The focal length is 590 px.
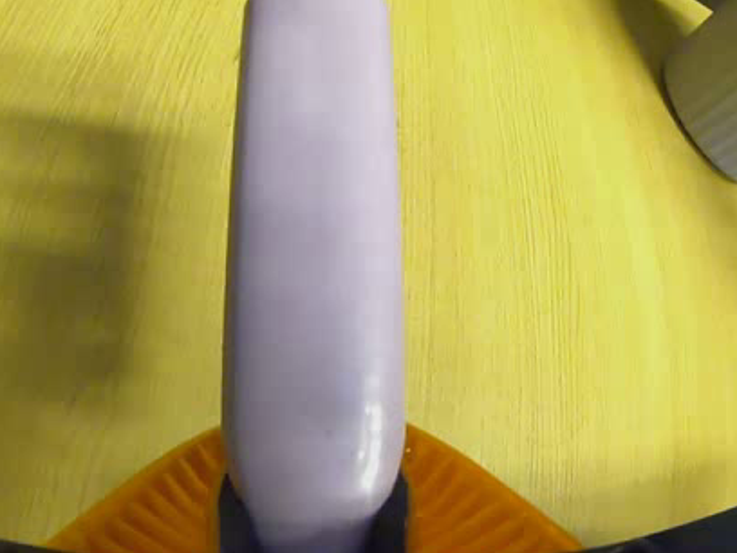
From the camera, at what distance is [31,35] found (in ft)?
0.860

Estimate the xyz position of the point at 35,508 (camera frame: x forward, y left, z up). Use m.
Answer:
(0.208, 0.140, -0.126)

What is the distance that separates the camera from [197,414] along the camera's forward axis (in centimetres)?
25.3

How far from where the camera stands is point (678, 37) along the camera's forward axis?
23.44 inches

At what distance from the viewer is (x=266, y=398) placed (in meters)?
0.110

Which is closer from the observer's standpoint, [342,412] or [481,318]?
[342,412]

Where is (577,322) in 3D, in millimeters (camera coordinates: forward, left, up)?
(366, -138, -39)

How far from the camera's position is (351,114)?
0.122 m

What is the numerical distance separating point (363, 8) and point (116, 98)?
0.204 meters

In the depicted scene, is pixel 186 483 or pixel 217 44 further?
pixel 217 44

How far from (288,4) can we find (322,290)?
79 millimetres

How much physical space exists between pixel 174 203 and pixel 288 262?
0.185 metres

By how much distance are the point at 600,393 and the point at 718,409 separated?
0.498ft

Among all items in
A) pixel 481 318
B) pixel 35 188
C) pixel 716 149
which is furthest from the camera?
pixel 716 149

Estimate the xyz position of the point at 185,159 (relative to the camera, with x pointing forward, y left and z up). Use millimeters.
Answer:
(286, 96, 68)

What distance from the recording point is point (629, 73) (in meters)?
0.501

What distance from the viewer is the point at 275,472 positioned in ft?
0.352

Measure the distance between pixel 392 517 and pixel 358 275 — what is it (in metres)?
0.057

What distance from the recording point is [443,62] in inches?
15.34

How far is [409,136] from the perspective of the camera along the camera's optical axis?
0.354 meters

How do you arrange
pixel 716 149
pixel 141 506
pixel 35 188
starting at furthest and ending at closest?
pixel 716 149 → pixel 35 188 → pixel 141 506

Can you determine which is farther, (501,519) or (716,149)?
(716,149)

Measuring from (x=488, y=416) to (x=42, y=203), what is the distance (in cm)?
26.9
